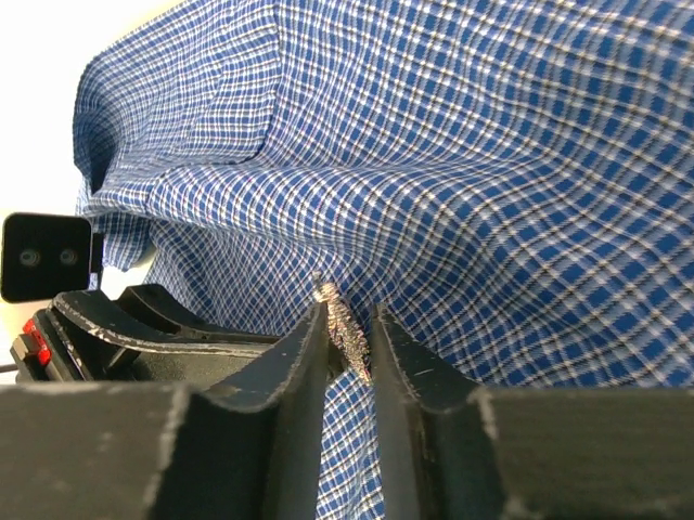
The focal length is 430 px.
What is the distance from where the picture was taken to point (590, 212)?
0.102 meters

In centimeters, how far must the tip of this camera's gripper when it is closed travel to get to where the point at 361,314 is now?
0.9

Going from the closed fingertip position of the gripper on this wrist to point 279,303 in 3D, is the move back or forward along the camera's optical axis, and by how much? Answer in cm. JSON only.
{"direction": "forward", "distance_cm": 4.5}

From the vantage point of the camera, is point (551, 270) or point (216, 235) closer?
point (551, 270)

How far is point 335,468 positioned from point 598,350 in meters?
0.108

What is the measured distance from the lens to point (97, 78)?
0.980 feet

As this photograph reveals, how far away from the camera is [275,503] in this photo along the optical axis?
2.45 inches

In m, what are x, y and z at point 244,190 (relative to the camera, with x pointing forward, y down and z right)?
(0.154, -0.026, -0.039)

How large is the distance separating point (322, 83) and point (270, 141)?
42mm

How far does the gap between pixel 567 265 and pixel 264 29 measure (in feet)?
0.539

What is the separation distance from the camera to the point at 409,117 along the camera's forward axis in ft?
0.464

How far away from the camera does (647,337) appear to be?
0.092 metres

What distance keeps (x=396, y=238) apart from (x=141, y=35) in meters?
0.242

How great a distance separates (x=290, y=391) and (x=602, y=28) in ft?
0.327

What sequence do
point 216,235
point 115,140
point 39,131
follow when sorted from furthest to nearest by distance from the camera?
point 39,131
point 115,140
point 216,235

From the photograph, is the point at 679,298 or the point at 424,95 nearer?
the point at 679,298

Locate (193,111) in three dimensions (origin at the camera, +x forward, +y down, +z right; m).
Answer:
(0.252, -0.091, -0.095)

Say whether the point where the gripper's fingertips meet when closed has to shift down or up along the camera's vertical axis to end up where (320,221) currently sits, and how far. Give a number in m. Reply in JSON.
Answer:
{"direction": "up", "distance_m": 0.030}

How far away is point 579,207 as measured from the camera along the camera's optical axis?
10.4 cm

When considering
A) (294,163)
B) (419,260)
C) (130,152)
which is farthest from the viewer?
(130,152)

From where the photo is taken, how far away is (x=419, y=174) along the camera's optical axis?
0.408ft

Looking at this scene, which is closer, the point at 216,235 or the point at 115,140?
the point at 216,235

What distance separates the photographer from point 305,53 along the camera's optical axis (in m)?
0.174

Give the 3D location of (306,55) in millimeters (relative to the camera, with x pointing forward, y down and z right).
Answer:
(175, -86, -19)

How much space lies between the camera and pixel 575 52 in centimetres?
9.6

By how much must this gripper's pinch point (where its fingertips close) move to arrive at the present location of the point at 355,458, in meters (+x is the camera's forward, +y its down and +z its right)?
(0.006, 0.055, 0.002)

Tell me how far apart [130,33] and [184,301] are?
0.587ft
